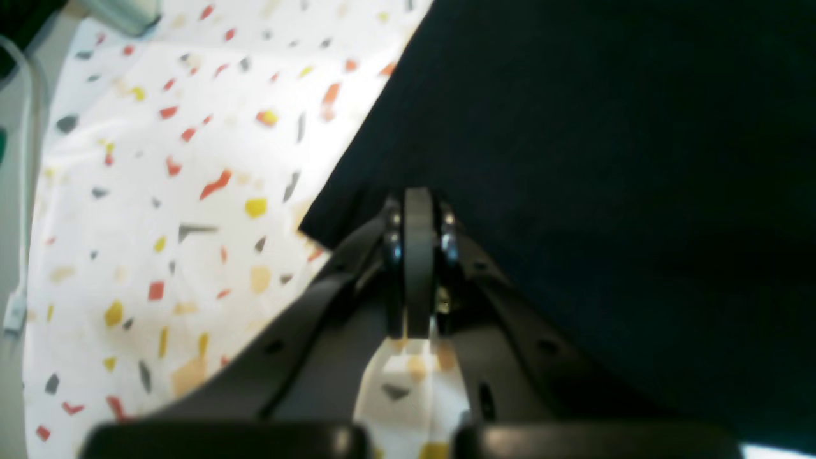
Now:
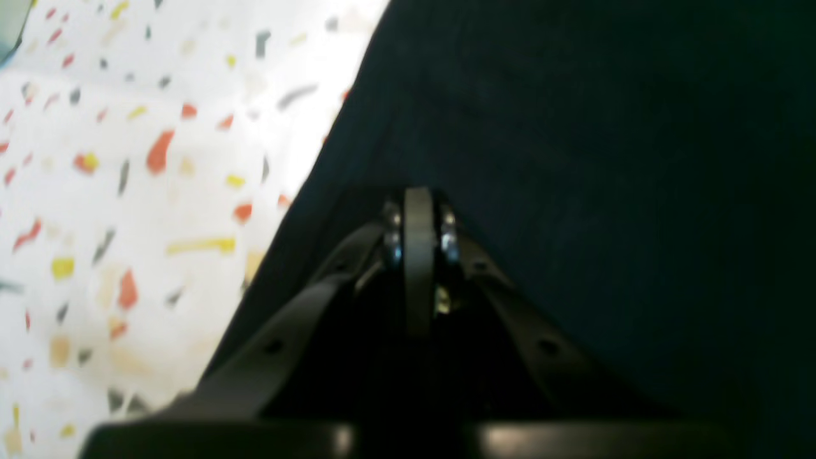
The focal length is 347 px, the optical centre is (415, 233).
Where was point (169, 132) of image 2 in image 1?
[334, 84]
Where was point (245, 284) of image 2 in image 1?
hidden
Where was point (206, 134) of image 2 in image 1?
[370, 82]
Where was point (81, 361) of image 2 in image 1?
[277, 285]
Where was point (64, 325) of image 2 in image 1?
[256, 256]
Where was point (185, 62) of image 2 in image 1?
[341, 22]
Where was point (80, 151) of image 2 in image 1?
[252, 109]
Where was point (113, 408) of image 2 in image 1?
hidden
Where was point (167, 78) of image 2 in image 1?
[325, 37]
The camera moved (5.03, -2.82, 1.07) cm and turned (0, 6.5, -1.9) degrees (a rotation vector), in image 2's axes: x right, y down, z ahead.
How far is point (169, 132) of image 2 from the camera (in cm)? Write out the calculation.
Match in image 1: (334, 84)
Lens distortion: small
Without the rotation = (334, 84) rotated by (0, -6.5, 1.9) degrees = (296, 76)
Disparity in x = 296 - 169 = 127 px
Pixels from centre = 296 - 415 = -119 px
Depth = (focal length × move right - pixels from centre × move ahead) / disparity = (347 × 5.03 - (-119) × 1.07) / 127 = (1745.41 - (-127.33)) / 127 = 1872.74 / 127 = 14.7 cm
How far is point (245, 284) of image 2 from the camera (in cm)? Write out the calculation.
Match in image 1: hidden, so can't triangulate
Estimated depth ≈ 12.4 cm
